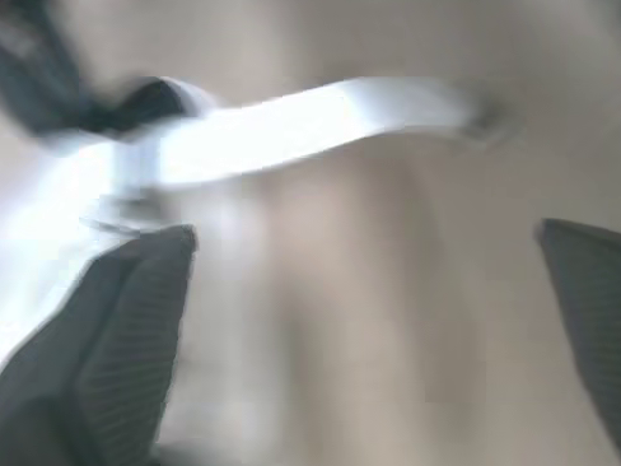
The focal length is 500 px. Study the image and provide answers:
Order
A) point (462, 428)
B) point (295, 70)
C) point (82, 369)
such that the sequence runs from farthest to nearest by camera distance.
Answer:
point (295, 70) → point (462, 428) → point (82, 369)

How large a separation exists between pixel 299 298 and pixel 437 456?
6.5cm

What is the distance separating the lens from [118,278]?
7.1cm

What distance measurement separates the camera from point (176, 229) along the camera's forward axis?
0.100m

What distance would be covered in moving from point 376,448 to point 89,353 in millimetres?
112

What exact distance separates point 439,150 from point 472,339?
0.059 metres

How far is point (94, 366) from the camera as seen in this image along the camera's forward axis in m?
0.063

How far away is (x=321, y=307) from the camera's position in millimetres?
170

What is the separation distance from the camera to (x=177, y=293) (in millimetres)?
92

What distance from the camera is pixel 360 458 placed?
15.3 cm

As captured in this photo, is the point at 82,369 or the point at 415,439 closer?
the point at 82,369

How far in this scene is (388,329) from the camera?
0.516ft

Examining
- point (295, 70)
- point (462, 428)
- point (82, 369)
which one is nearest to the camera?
point (82, 369)

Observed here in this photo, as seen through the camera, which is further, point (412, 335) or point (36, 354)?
point (412, 335)

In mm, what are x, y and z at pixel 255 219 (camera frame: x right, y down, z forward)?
(-20, -5, 186)

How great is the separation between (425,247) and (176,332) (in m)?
0.090

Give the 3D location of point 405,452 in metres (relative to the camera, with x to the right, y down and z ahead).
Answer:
(0.028, 0.063, 0.147)

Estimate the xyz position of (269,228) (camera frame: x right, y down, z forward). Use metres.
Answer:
(-0.015, -0.002, 0.184)

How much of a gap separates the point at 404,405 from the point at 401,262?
43 mm

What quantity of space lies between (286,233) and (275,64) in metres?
0.070

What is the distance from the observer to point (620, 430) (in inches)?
3.00

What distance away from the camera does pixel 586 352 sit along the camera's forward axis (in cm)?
8.6

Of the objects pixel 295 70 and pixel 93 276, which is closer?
pixel 93 276
